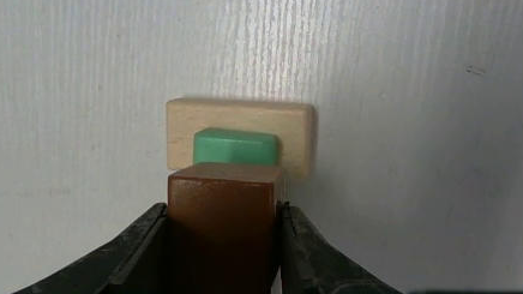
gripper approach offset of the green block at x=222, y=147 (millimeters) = 36
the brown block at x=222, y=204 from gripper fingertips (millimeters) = 19
